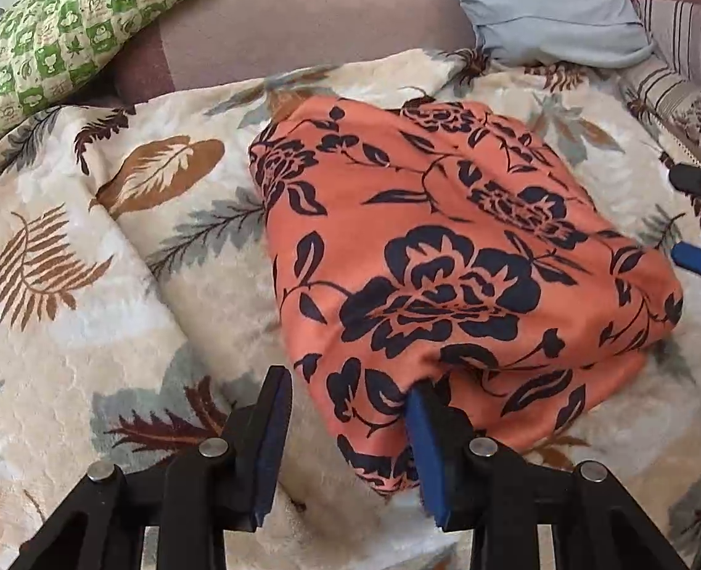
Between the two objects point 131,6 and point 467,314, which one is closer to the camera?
point 467,314

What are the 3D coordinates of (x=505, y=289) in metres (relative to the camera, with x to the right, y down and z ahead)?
(0.065, 0.002, 0.150)

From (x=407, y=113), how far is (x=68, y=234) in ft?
1.076

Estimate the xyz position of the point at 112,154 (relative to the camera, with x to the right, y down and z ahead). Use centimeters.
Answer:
(-26.8, -14.6, 34.7)

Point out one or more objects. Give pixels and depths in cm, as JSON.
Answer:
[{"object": "leaf-patterned blanket", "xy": [37, 287], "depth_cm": 25.0}, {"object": "green checked pillow", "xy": [81, 34], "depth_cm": 29.2}]

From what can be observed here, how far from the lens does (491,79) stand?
422 mm

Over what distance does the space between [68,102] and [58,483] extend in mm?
471

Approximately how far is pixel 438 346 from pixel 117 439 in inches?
7.89

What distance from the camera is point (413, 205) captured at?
17.6 cm

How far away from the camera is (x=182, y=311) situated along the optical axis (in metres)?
0.244

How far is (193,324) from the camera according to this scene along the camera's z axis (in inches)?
9.36

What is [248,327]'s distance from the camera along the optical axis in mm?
237

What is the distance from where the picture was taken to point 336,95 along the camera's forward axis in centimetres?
40.4

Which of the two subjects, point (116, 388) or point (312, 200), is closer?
point (312, 200)

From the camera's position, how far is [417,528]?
0.517ft

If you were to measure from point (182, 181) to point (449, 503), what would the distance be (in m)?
0.342

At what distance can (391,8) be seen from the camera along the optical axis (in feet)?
1.432

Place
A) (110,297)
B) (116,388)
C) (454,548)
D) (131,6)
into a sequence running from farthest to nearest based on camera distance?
(131,6)
(110,297)
(116,388)
(454,548)
